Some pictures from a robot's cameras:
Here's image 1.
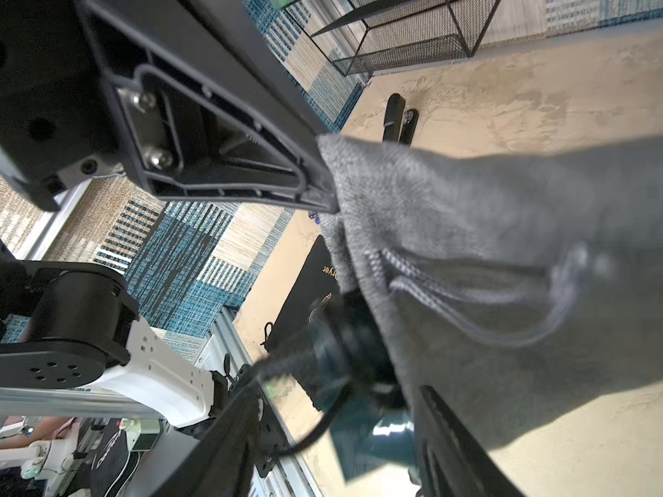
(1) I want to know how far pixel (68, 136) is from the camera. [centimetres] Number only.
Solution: 9.4
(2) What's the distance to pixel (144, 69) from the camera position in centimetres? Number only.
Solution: 8.2
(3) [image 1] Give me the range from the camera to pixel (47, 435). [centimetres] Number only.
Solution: 109.7
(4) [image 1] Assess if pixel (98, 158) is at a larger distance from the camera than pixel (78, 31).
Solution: yes
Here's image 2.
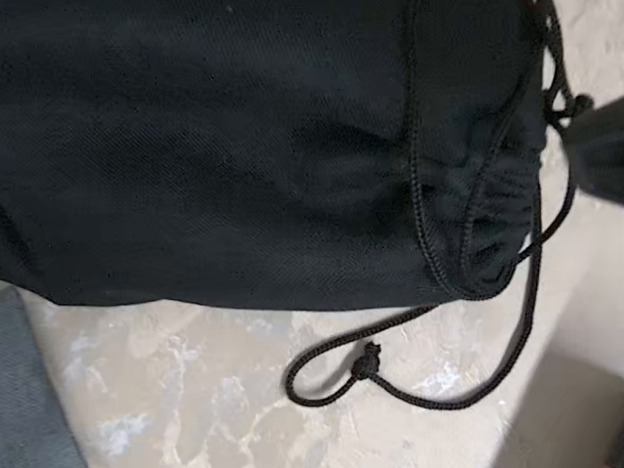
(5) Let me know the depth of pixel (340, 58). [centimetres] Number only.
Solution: 19.5
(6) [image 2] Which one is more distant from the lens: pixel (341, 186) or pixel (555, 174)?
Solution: pixel (555, 174)
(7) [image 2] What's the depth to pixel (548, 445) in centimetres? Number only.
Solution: 24.6
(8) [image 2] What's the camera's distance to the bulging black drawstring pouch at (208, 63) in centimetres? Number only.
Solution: 18.8
